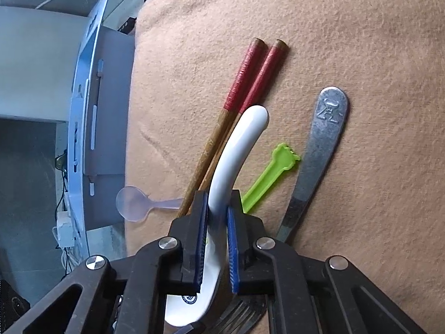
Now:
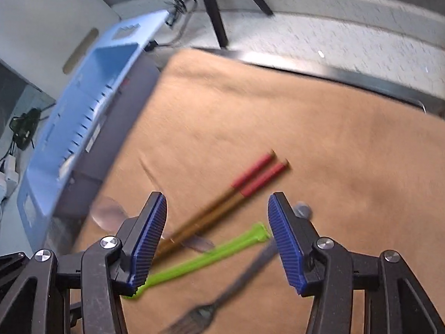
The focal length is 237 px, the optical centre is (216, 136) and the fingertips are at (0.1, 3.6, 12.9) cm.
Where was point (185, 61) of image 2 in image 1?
[146, 11]
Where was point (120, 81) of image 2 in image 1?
[91, 66]
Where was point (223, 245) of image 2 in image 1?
[248, 194]
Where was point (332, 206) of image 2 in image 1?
[373, 74]
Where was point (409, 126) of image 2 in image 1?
out of view
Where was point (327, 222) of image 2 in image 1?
[377, 102]
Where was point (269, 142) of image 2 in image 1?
[250, 32]
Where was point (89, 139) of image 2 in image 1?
[89, 136]
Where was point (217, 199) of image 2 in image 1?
[216, 134]
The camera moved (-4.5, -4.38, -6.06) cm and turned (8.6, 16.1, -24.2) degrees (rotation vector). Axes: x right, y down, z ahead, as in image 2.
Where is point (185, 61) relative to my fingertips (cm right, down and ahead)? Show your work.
Match in image 1: (146, 11)
Lens distortion: noticeable, but triangulation still works here
Corrected for the turn = (146, 11) rotated by (-8.6, -16.1, 24.2) degrees = (131, 12)
Disparity in x = 131 - 185 = -54 px
Pixels from centre = 131 - 216 = -85 px
Depth = (focal length * move right - pixels from centre * move ahead) / disparity = (237 * (-4.5) - (-85) * (-6.06)) / (-54) = (-1066.5 - 515.1) / (-54) = -1581.6 / (-54) = 29.3 cm
Right of the camera ~ -4.0 cm
Down from the camera ~ -9.7 cm
Offset = (right, down, depth) - fingertips = (-4.0, -9.7, 29.3) - (0.1, 3.6, 12.9) = (-4.1, -13.3, 16.4) cm
Would the fingertips close on that exact spot? no
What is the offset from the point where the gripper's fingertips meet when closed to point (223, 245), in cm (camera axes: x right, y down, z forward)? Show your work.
Match in image 1: (248, 194)
Lens distortion: small
Corrected for the turn = (248, 194) rotated by (-8.6, -16.1, 24.2) degrees = (146, 228)
Disparity in x = 146 - 223 = -77 px
Pixels from centre = 146 - 216 = -70 px
Depth = (focal length * move right - pixels from centre * move ahead) / disparity = (237 * (-4.5) - (-70) * (-6.06)) / (-77) = (-1066.5 - 424.2) / (-77) = -1490.7 / (-77) = 19.4 cm
Right of the camera ~ 0.6 cm
Down from the camera ~ 9.7 cm
Offset = (right, down, depth) - fingertips = (0.6, 9.7, 19.4) - (0.1, 3.6, 12.9) = (0.5, 6.1, 6.5) cm
Would the fingertips close on that exact spot? no
